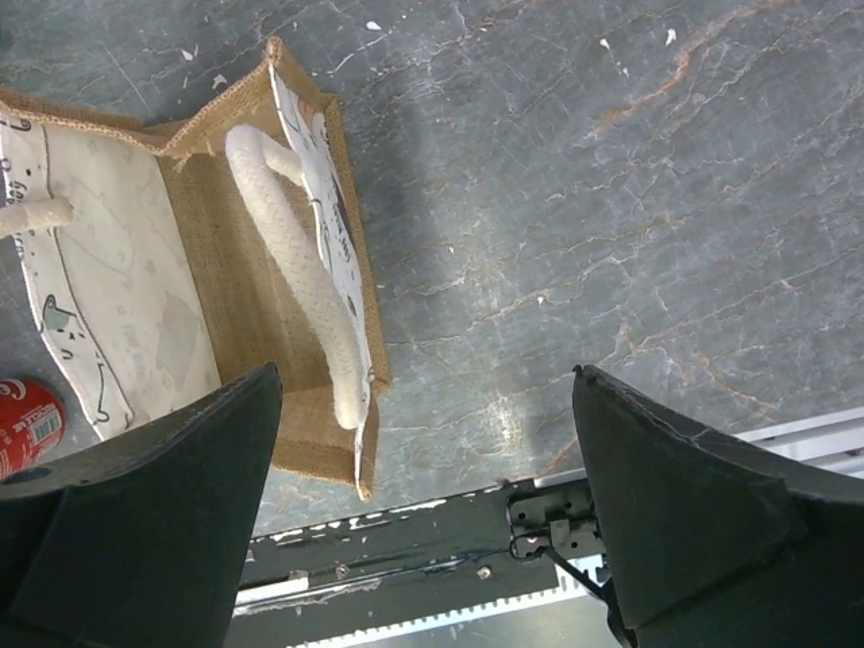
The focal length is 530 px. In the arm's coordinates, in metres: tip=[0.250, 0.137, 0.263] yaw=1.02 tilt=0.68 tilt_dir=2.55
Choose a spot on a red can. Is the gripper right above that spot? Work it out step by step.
Red can: pixel (31, 411)
Spot straight below the gripper: (416, 278)
Error right in the image ≈ -0.274 m
Error up in the image ≈ -0.089 m
Image right, in the arm's axes = (cos(yaw), sin(yaw)) = (cos(1.02), sin(1.02)) = (0.523, 0.852)
Image up, in the arm's axes = (-sin(yaw), cos(yaw)) = (-0.852, 0.523)
Move = error right × image right + error up × image up = -0.274 × (0.523, 0.852) + (-0.089) × (-0.852, 0.523) = (-0.067, -0.280) m
Target = tip + move = (0.250, 0.137) + (-0.067, -0.280) = (0.183, -0.143) m
Length of the move = √((-0.067)² + (-0.280)²) = 0.288 m
Lined up (within 0.02 m)? 0.288 ≥ 0.02, so no
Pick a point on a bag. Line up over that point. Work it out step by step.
Bag: pixel (240, 296)
Spot straight below the gripper: (416, 278)
Error right in the image ≈ -0.131 m
Error up in the image ≈ -0.012 m
Image right, in the arm's axes = (cos(yaw), sin(yaw)) = (cos(1.02), sin(1.02)) = (0.523, 0.852)
Image up, in the arm's axes = (-sin(yaw), cos(yaw)) = (-0.852, 0.523)
Move = error right × image right + error up × image up = -0.131 × (0.523, 0.852) + (-0.012) × (-0.852, 0.523) = (-0.058, -0.118) m
Target = tip + move = (0.250, 0.137) + (-0.058, -0.118) = (0.192, 0.019) m
Length of the move = √((-0.058)² + (-0.118)²) = 0.131 m
Lined up already (within 0.02 m)? 0.131 ≥ 0.02, so no
